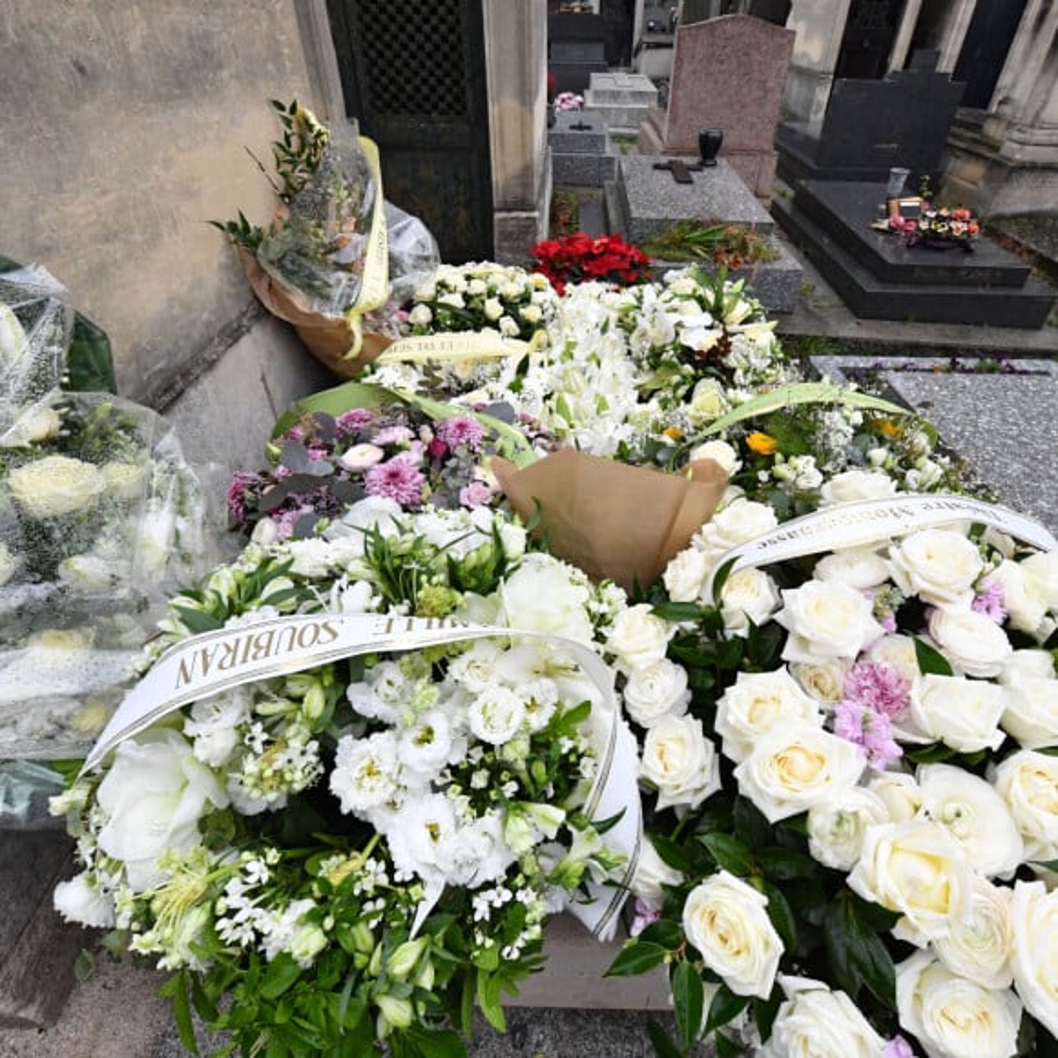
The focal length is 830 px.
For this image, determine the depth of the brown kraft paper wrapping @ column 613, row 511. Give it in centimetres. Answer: About 101.0 centimetres.
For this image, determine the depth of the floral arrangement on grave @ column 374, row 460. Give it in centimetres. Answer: About 117.0 centimetres.
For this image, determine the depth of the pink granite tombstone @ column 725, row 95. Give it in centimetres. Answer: About 409.9 centimetres.
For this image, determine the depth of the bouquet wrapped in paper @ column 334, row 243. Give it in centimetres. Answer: About 166.7 centimetres.
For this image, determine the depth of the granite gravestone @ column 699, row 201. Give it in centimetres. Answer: About 322.8 centimetres.
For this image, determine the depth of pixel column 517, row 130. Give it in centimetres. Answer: About 275.2 centimetres.
